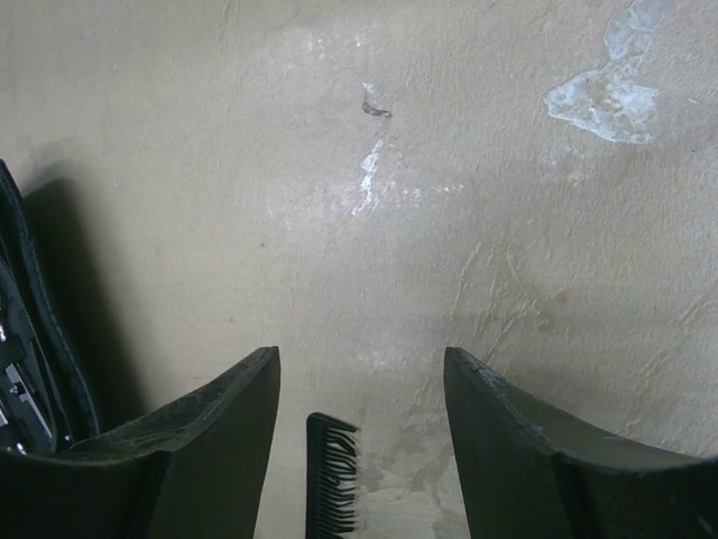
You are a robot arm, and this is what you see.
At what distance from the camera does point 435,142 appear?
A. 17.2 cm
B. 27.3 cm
A. 17.2 cm
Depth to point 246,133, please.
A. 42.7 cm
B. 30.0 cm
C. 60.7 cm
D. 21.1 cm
D. 21.1 cm
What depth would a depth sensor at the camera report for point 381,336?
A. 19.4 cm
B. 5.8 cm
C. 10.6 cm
A. 19.4 cm
